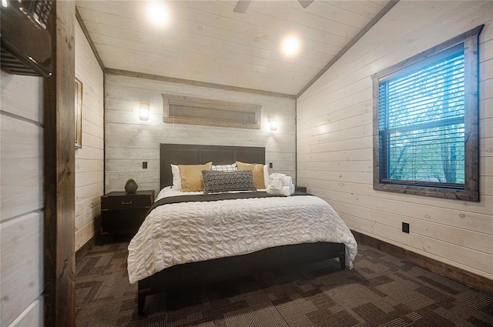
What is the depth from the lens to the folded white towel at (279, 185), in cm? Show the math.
Opposite edges: (266, 188), (295, 188)
Real size parallel to the image plane ≈ 32.4 cm
Size in pixels = 295 − 266 = 29 px
Focal length ≈ 200 px
Distance from the camera = focal length × real size ÷ size in pixels = 200 × 32.4 ÷ 29 = 223.4 cm
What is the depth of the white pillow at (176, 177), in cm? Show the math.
Opposite edges: (175, 164), (176, 190)
Real size parallel to the image plane ≈ 37.0 cm
Size in pixels = √((176 − 175)² + (190 − 164)²) = 26 px
Distance from the camera = focal length × real size ÷ size in pixels = 200 × 37.0 ÷ 26 = 284.6 cm
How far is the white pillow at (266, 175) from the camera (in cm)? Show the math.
Opposite edges: (265, 164), (267, 188)
Real size parallel to the image plane ≈ 36.8 cm
Size in pixels = √((267 − 265)² + (188 − 164)²) = 24 px
Distance from the camera = focal length × real size ÷ size in pixels = 200 × 36.8 ÷ 24 = 306.7 cm
